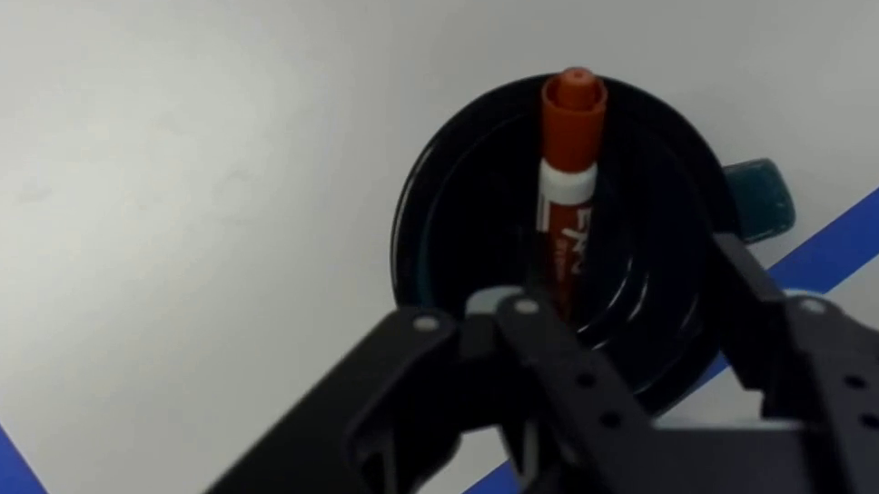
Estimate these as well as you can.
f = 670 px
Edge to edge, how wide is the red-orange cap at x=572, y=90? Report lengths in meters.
0.017 meters
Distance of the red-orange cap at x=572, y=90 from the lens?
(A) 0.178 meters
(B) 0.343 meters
(A)
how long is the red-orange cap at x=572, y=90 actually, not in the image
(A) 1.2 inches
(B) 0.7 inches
(A)
